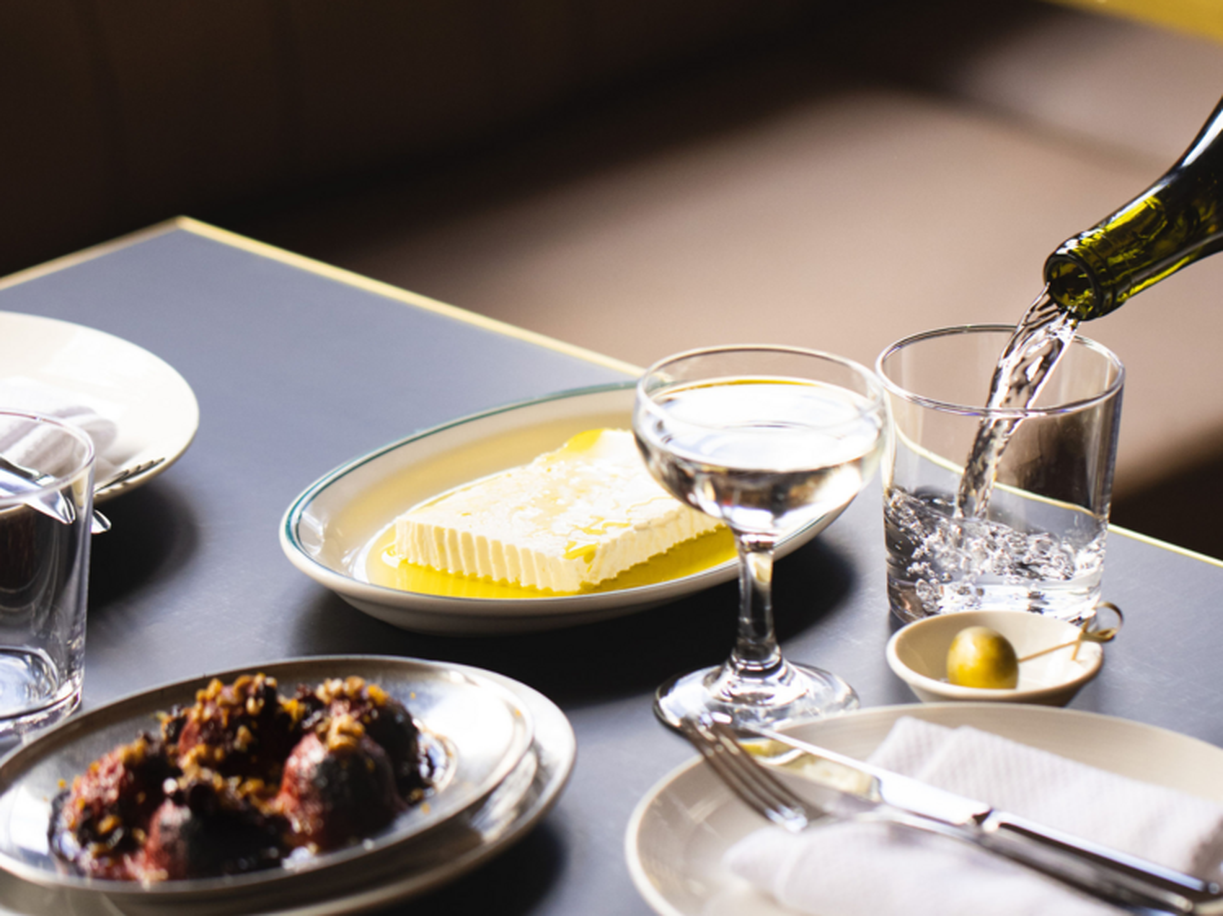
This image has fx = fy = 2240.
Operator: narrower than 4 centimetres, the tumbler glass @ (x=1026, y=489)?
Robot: Nope
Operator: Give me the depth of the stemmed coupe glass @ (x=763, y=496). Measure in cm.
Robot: 71.4 centimetres
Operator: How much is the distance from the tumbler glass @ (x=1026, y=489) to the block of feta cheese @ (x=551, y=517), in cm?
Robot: 18.3 centimetres
